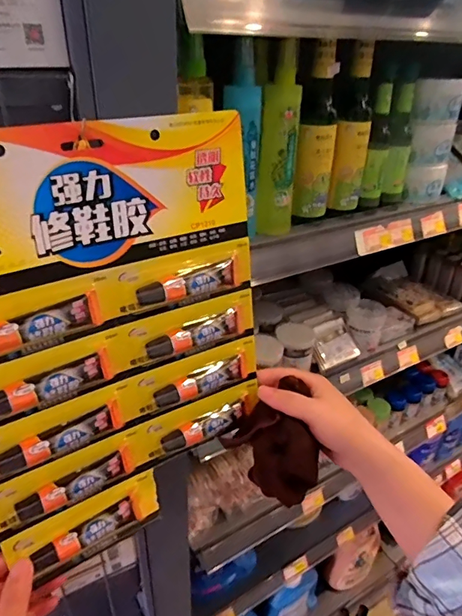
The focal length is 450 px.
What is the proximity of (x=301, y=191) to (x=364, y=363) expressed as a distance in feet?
1.265

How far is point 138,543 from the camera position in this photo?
0.596m

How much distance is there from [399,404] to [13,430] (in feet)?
2.951

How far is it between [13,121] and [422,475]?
16.83 inches

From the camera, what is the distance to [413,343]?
2.949 ft

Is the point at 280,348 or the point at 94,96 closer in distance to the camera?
the point at 94,96

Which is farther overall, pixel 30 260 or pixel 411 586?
pixel 411 586

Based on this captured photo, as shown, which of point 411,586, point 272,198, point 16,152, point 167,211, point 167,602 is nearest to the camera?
point 16,152

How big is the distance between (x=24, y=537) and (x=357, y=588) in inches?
51.03

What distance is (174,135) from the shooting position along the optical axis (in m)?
0.332

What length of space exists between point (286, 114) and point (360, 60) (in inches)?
5.11

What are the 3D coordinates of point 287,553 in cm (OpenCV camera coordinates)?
(13.7, 59.4, 108.8)

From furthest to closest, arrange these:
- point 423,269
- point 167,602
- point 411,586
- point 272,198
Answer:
point 423,269, point 167,602, point 272,198, point 411,586

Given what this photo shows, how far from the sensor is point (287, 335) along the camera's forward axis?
734mm

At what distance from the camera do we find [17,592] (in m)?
0.334

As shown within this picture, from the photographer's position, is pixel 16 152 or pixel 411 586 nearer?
pixel 16 152

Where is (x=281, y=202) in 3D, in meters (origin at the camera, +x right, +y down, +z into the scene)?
(0.061, -0.128, 0.544)

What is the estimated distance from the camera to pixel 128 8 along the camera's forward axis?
0.286 m

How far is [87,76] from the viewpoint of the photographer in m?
0.292

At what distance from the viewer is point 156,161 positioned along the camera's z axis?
0.334 meters

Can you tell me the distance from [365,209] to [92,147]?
1.458 feet

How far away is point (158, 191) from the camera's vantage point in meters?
0.343

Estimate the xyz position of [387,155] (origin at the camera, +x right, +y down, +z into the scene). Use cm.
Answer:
(21.6, -21.1, 62.1)
